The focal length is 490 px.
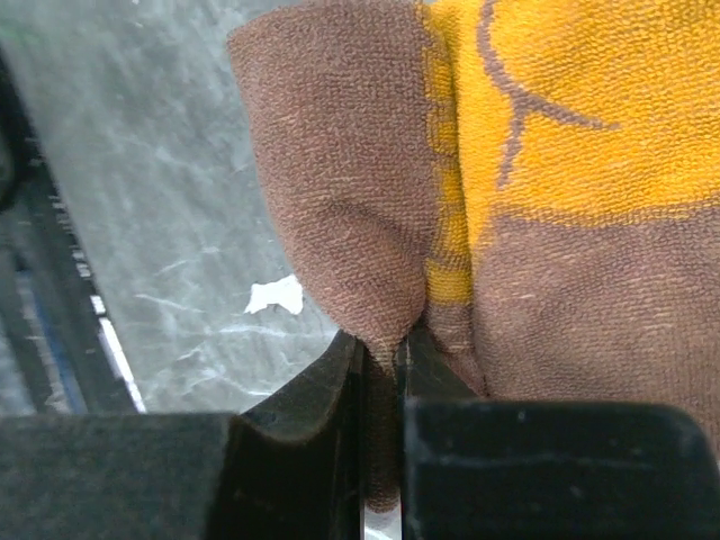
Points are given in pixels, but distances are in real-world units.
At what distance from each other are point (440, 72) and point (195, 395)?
0.642 ft

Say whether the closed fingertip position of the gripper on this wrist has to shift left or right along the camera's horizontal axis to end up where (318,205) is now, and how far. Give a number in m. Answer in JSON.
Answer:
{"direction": "left", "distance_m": 0.019}

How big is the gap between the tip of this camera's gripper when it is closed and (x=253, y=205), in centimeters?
8.8

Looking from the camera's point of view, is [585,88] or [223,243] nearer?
[585,88]

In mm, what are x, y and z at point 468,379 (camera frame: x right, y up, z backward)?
(29, -29, -128)

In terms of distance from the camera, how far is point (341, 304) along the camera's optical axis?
12.0 centimetres

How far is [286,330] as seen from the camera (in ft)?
0.665

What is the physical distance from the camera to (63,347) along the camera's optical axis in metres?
0.312

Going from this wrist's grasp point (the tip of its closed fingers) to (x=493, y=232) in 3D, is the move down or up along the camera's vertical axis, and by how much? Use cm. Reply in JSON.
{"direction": "up", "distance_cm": 2.7}

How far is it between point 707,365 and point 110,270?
0.895 ft

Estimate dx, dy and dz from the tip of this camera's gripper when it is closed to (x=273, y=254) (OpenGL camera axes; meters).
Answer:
(-0.044, 0.024, -0.052)

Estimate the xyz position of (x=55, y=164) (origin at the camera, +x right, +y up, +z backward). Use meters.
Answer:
(-0.170, 0.059, -0.292)

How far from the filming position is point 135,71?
0.777 ft

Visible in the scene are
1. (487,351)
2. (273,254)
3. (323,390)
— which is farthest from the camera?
(273,254)

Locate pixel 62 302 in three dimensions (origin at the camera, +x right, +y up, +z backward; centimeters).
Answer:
(-17.4, -1.9, -30.6)

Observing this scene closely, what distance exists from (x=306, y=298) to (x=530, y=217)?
0.342ft

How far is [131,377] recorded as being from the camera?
0.913ft

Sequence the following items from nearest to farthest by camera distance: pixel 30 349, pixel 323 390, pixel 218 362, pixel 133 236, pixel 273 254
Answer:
pixel 323 390 < pixel 273 254 < pixel 218 362 < pixel 133 236 < pixel 30 349

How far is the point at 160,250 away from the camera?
0.805 feet

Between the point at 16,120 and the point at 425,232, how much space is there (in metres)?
0.295

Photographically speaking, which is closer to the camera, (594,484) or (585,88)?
(594,484)

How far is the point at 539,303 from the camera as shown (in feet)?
0.380

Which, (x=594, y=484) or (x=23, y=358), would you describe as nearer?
(x=594, y=484)

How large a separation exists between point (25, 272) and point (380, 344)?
0.294 m

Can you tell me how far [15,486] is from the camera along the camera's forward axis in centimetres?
3.3

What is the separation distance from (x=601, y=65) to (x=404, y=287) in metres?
0.067

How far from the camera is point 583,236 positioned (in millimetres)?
108
